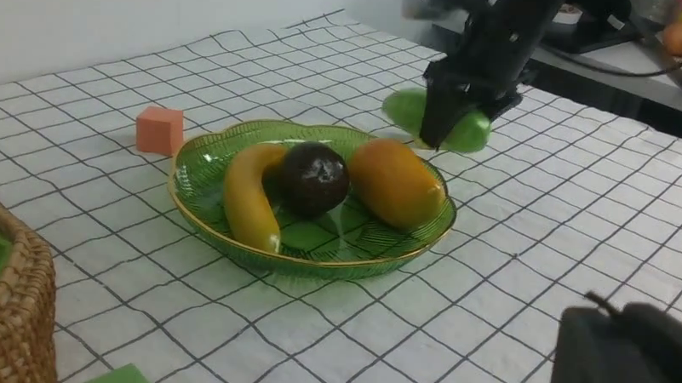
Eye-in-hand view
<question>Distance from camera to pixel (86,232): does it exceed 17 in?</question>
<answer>yes</answer>
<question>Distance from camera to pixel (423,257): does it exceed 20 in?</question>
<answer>yes</answer>
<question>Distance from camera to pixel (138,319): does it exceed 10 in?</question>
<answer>yes</answer>
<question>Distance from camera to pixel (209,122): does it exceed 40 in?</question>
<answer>no</answer>
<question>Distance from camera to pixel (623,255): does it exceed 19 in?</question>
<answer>yes</answer>
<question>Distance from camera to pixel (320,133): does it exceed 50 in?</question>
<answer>no</answer>
